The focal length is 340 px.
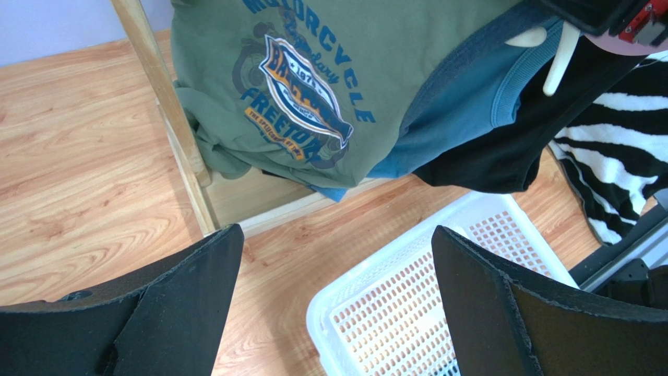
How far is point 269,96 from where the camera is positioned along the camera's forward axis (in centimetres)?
43.0

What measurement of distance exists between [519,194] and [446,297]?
58.5 centimetres

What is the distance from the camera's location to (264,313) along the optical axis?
0.475 meters

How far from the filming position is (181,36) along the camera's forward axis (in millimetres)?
443

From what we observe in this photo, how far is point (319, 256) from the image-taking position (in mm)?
517

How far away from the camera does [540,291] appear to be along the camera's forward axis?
7.8 cm

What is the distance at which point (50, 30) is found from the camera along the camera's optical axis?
0.495 m

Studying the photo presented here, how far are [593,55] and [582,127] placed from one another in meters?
0.427

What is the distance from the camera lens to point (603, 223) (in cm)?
63.6

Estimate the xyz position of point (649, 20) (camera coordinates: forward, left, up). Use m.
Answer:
(0.152, -0.140, 0.077)

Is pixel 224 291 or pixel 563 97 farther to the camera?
pixel 563 97

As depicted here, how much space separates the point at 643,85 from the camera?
536 mm

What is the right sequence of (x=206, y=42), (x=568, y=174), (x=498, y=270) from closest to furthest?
(x=498, y=270), (x=206, y=42), (x=568, y=174)

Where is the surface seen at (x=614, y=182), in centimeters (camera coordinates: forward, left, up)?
(61.4, -50.5, 1.6)

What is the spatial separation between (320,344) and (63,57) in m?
0.587

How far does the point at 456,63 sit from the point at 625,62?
0.124 metres

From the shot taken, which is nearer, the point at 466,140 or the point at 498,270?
the point at 498,270

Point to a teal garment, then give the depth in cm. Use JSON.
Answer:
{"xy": [463, 110], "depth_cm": 35.2}
